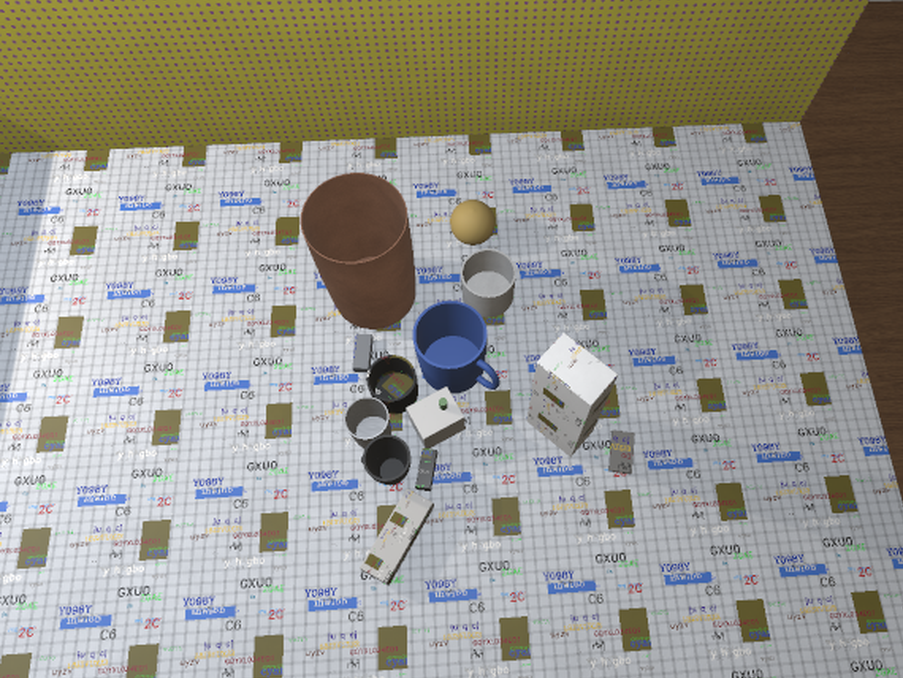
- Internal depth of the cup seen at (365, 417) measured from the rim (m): 0.066
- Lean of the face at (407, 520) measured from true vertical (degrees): 90
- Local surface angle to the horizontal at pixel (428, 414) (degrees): 0
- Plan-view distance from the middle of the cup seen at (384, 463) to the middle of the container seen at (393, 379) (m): 0.113
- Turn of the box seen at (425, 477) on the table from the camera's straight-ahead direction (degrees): 14
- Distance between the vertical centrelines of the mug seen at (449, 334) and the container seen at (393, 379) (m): 0.091
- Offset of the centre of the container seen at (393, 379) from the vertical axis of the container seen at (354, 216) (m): 0.164
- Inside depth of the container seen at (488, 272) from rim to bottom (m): 0.061
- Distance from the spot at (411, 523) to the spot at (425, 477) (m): 0.067
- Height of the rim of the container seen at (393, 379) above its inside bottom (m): 0.056
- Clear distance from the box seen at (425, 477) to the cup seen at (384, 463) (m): 0.013
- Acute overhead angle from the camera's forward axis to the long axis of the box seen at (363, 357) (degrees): 8
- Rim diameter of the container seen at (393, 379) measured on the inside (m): 0.061
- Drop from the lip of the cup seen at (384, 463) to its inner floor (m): 0.067
